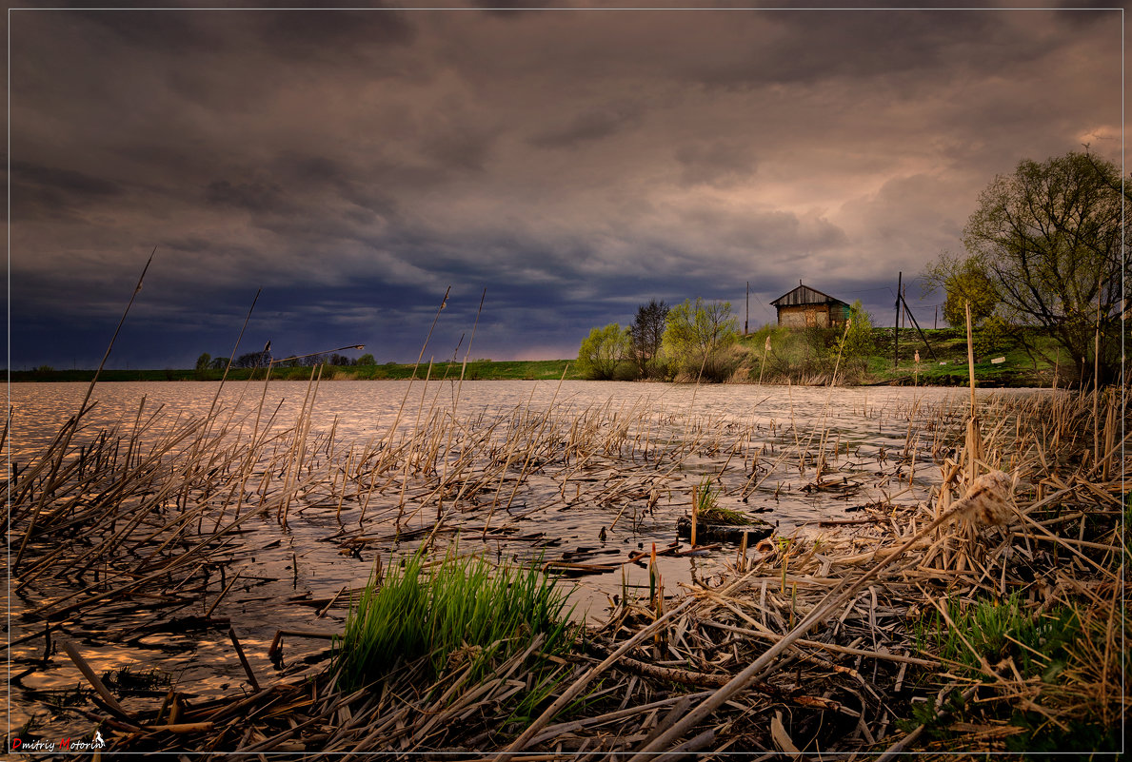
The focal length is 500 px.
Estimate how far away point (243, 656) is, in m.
2.468
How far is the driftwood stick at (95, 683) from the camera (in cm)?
207.8
